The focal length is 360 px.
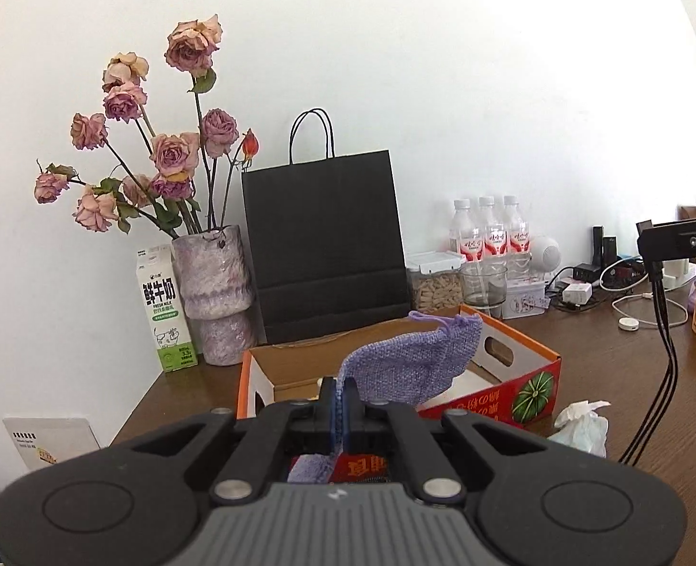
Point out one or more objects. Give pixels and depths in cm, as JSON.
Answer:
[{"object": "purple cloth", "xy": [409, 364], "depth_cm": 15.9}, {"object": "crumpled tissue", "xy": [581, 422], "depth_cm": 23.6}, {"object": "box", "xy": [528, 388], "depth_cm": 31.1}, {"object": "black bag", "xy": [328, 245], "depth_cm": 58.8}, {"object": "table", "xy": [638, 374], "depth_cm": 34.8}, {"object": "milk carton", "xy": [165, 312], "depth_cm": 58.6}]

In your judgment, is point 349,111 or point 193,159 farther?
point 349,111

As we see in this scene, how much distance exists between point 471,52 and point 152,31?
2.342 ft

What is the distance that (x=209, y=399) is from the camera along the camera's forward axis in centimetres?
48.8

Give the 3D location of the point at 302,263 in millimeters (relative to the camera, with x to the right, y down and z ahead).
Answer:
(-75, -32, 590)

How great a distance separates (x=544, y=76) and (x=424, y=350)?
2.872ft

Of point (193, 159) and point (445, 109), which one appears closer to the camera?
point (193, 159)

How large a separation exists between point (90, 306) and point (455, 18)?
106.1 centimetres

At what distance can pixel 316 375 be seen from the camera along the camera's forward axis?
1.645ft

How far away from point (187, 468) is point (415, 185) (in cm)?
69.8

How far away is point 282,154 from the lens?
2.141ft

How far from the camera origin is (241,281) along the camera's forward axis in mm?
594

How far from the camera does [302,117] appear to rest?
596mm

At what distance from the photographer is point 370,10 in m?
0.61

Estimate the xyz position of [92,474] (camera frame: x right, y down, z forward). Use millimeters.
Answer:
(-51, 38, 50)

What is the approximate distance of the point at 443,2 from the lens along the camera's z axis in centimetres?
61.7

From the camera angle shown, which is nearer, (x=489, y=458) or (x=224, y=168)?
(x=489, y=458)

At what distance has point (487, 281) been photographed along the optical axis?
0.62 metres
